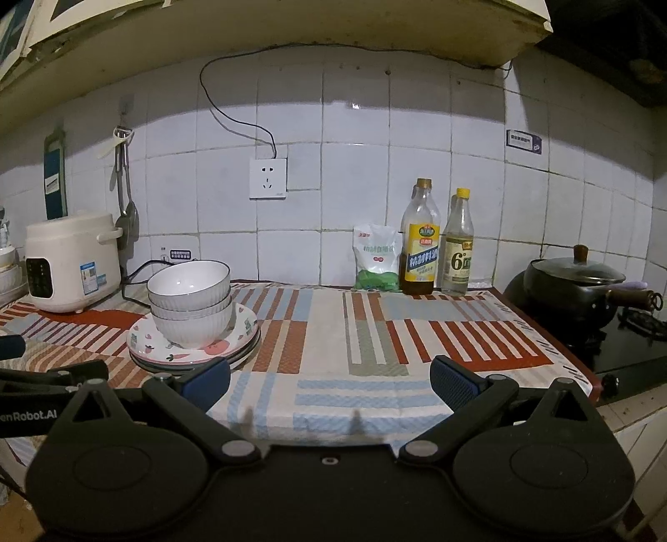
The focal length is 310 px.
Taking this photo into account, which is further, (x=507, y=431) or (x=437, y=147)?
(x=437, y=147)

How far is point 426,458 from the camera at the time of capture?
0.05m

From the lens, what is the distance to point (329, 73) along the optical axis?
1.929 ft

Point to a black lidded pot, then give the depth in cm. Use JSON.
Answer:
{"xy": [580, 284], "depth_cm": 47.0}

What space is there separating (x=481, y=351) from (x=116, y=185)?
36.82 inches

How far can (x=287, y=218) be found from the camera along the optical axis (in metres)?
0.71

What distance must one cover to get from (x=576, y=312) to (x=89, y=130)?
1.31 metres

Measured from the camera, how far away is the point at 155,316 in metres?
0.37

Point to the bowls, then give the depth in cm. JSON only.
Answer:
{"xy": [190, 307], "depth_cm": 35.5}

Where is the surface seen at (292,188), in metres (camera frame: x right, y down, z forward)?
(-0.084, -0.229, 0.683)

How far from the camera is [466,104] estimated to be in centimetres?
60.0

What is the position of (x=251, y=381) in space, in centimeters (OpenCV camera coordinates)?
(-10.0, 11.9, 37.8)

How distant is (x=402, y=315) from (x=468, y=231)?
263 mm

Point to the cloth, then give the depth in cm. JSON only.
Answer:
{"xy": [354, 334], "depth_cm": 50.9}

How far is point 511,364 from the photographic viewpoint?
407mm

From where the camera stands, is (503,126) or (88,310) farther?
(503,126)

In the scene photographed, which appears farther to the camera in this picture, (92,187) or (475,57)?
(92,187)

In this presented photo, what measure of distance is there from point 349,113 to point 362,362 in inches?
21.12

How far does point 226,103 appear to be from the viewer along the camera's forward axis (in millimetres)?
610

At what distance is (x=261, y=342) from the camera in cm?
47.7
